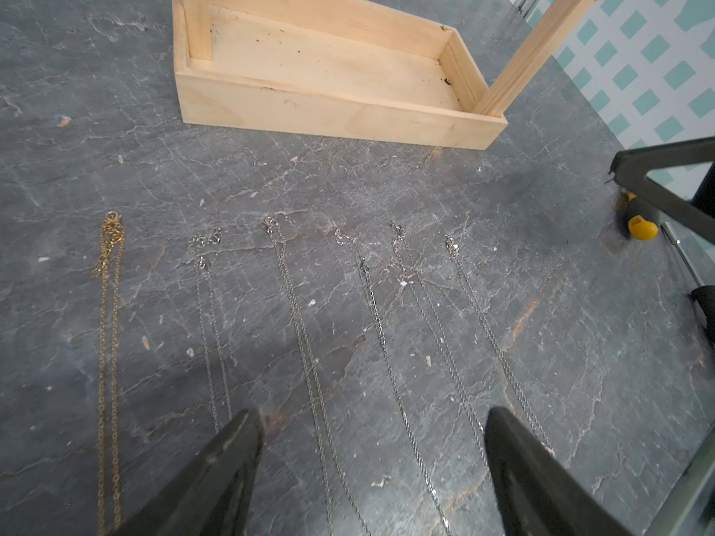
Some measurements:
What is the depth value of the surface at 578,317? 0.280 metres
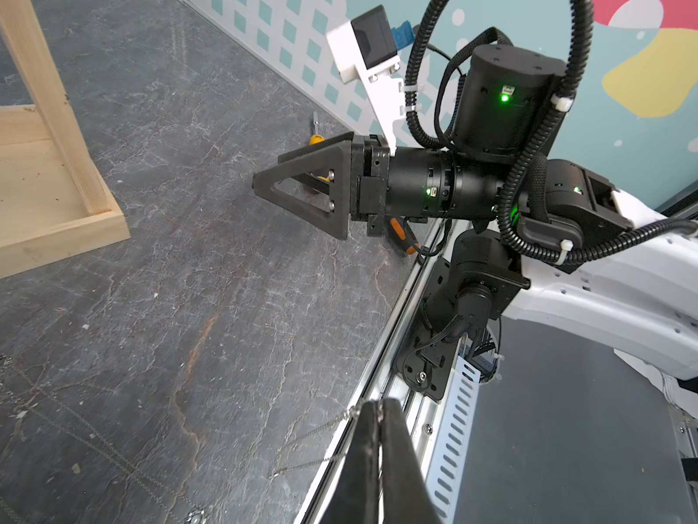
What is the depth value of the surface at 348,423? 0.304 metres
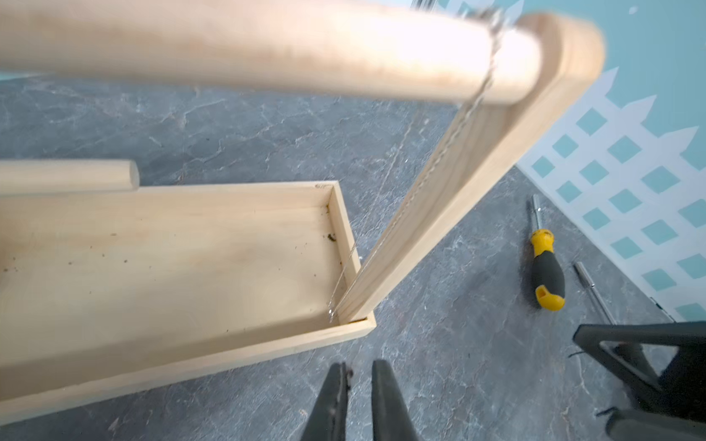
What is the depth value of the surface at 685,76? 0.361 metres
